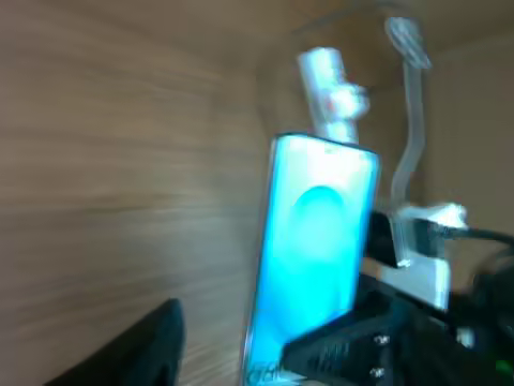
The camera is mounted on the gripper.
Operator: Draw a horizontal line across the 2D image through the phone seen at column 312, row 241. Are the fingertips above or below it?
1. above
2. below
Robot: 2
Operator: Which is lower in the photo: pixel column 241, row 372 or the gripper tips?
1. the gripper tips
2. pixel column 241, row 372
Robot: 2
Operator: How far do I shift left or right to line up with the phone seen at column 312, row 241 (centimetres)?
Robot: 1 cm to the right
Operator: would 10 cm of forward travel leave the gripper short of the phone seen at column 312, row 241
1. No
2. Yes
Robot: 1
